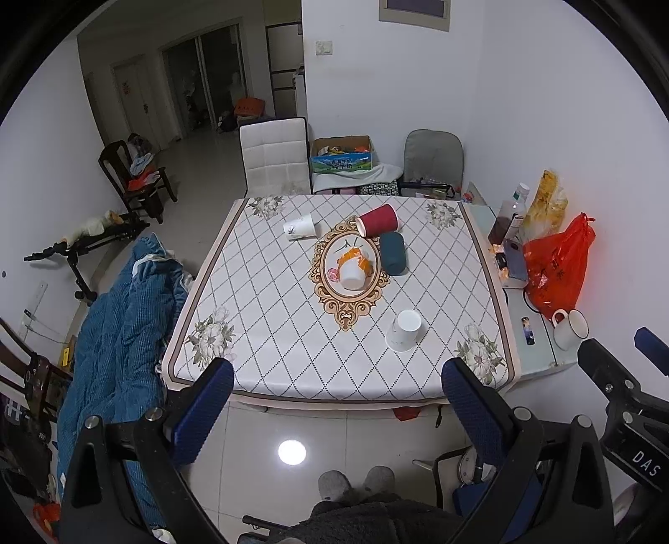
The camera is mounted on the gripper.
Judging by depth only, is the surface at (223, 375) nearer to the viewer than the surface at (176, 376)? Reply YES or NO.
YES
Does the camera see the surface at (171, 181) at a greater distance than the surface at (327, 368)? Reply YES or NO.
YES
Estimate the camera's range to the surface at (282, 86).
3.06 m
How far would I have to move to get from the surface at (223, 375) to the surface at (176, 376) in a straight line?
0.57 m
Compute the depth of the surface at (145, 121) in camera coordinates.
2.90 m
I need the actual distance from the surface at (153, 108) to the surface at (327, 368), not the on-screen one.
5.33 m
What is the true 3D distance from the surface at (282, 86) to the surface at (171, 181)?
2.23 m
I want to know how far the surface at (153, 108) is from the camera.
2.93 m
